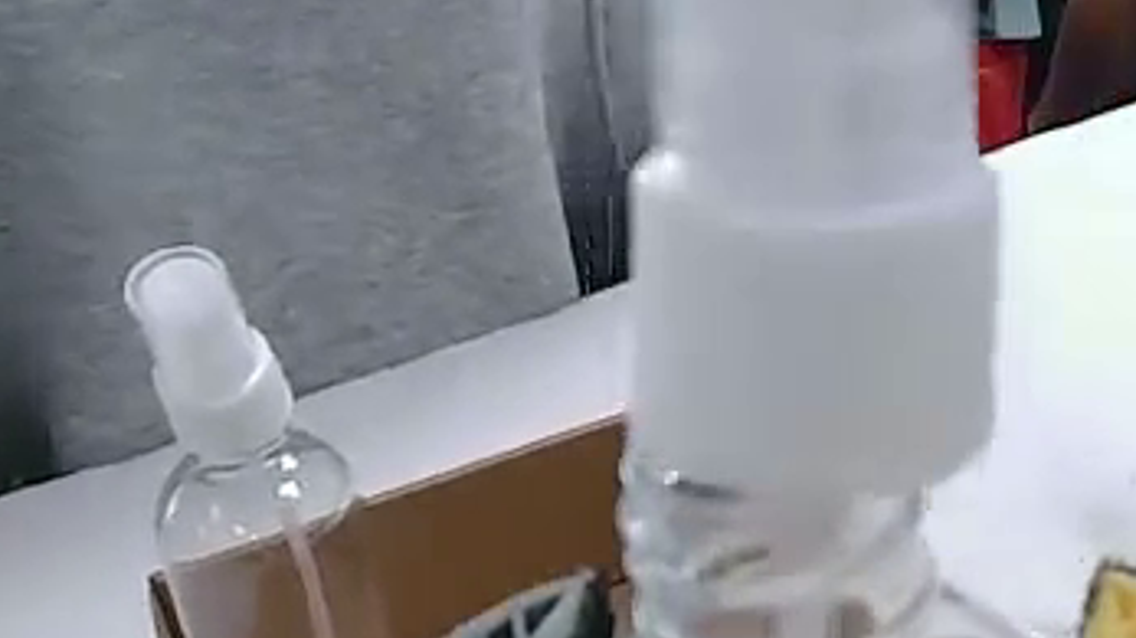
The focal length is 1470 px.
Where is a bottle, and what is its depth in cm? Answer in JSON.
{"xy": [263, 554], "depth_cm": 31.4}
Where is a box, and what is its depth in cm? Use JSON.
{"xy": [518, 521], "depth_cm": 38.7}
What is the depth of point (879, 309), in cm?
8.3
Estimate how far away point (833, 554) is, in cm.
9.3
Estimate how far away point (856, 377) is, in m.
0.08
